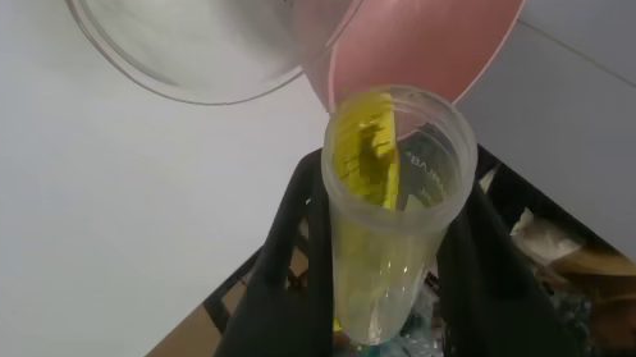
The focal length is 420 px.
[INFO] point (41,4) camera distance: 16.9cm.
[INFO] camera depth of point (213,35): 22.1cm.
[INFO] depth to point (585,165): 48.9cm.
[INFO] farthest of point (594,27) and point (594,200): Point (594,200).
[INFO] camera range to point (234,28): 22.6cm.
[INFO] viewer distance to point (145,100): 22.3cm.
